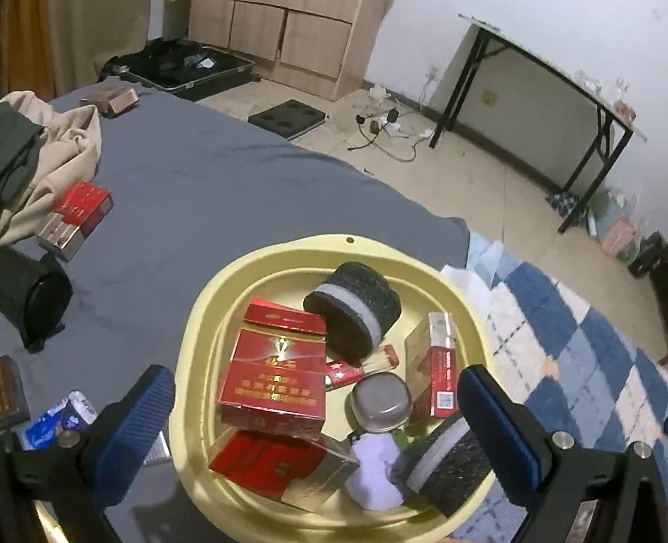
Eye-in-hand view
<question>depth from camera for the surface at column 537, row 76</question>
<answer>129.9 cm from the camera.</answer>
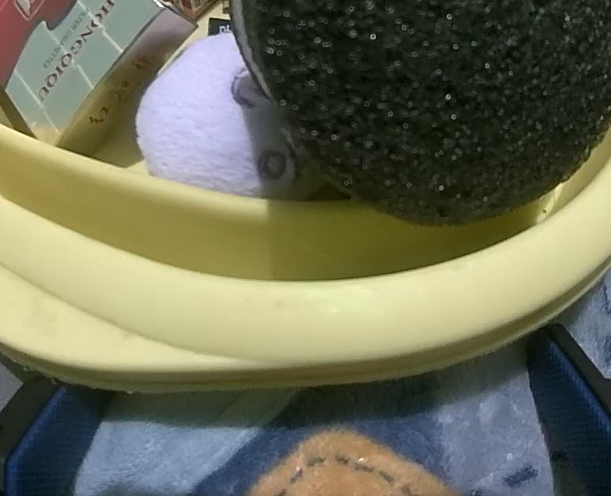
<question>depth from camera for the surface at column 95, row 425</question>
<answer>8.7 cm from the camera.</answer>
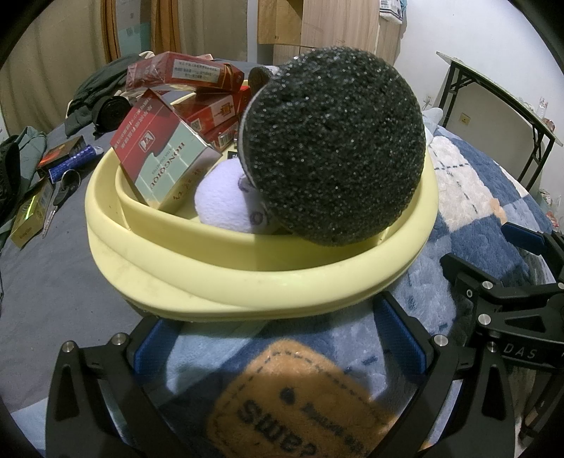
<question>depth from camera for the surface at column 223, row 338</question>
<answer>8.1 cm from the camera.</answer>
